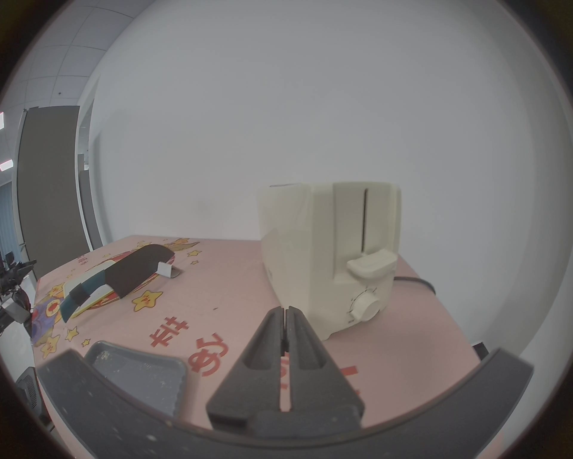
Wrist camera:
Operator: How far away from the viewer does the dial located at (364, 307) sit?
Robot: 13.0 cm
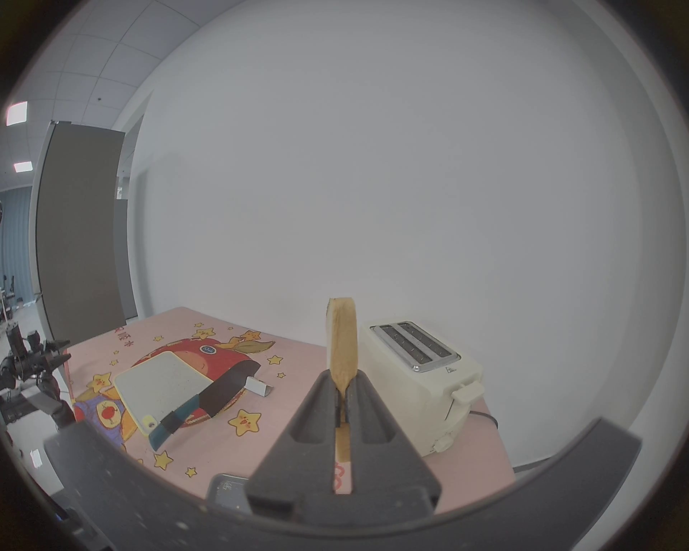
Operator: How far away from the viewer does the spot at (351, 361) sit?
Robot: 7.8 cm
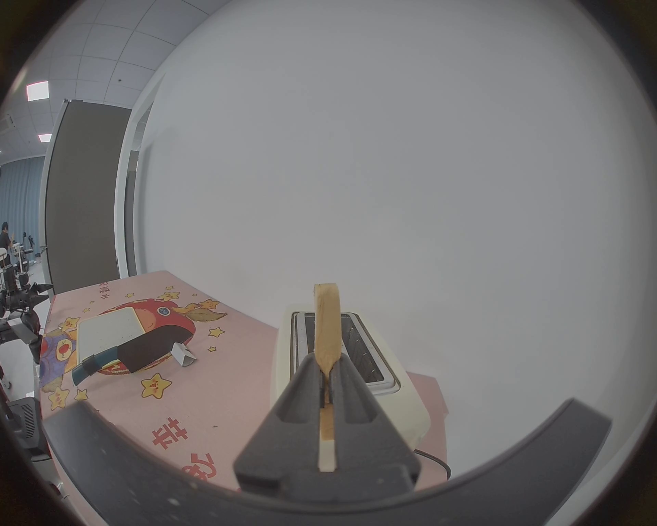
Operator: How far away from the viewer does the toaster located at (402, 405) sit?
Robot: 11.3 cm
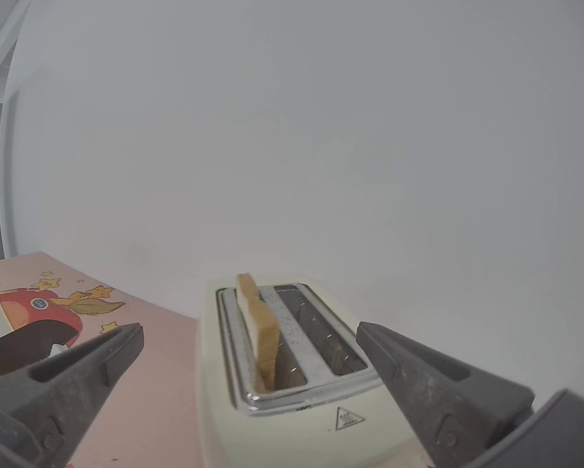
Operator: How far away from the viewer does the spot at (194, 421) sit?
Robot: 20.8 cm
